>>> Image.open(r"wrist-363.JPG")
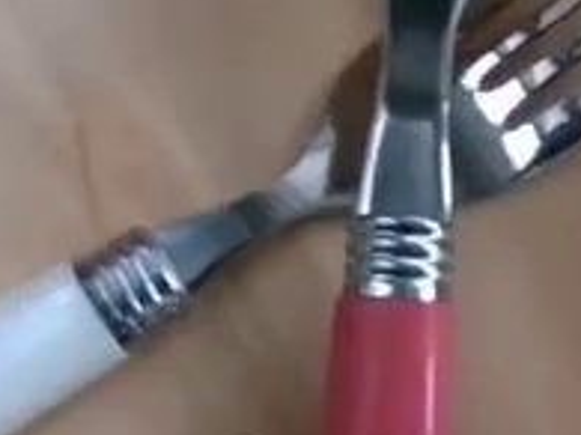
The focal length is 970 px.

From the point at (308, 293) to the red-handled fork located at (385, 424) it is 24 mm.
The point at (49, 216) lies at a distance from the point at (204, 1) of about 32 mm.
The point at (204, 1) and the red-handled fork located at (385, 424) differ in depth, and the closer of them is the red-handled fork located at (385, 424).
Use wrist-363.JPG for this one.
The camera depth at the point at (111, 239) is 114 mm.
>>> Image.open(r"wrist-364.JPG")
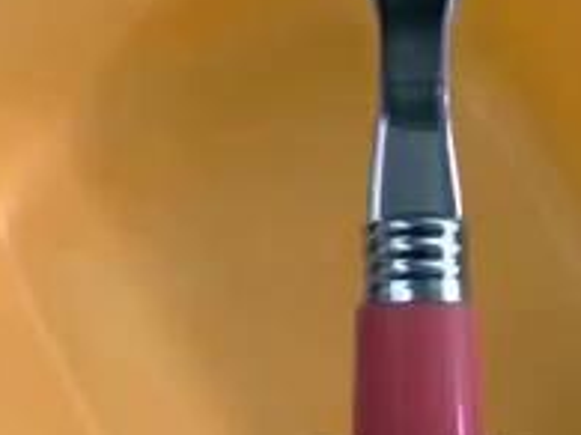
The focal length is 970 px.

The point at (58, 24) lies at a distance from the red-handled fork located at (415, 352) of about 119 mm.
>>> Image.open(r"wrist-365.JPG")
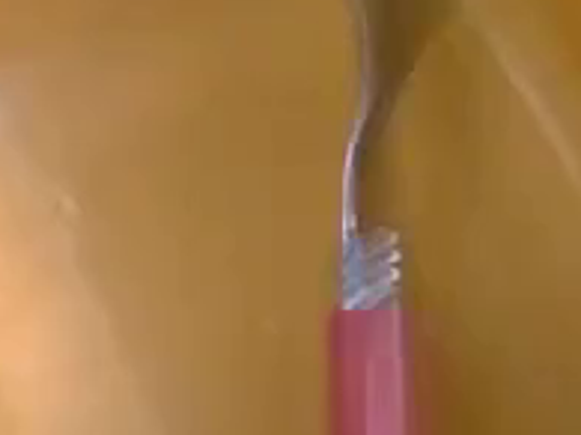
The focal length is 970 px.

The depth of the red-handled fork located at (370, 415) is 123 mm.
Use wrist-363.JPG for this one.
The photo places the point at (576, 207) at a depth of 115 mm.
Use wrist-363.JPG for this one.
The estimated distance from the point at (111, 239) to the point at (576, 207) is 55 mm.
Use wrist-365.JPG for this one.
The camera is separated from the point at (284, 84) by 153 mm.
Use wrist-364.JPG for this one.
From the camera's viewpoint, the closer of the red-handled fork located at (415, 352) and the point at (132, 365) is the red-handled fork located at (415, 352).
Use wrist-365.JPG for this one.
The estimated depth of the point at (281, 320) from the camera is 147 mm.
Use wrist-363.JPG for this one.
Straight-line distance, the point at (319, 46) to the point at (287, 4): 7 mm.
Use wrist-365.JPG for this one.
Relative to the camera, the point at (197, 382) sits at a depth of 145 mm.
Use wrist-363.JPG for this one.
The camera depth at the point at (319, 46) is 119 mm.
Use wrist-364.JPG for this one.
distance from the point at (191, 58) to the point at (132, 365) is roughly 66 mm
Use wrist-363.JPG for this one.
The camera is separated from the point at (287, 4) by 120 mm.
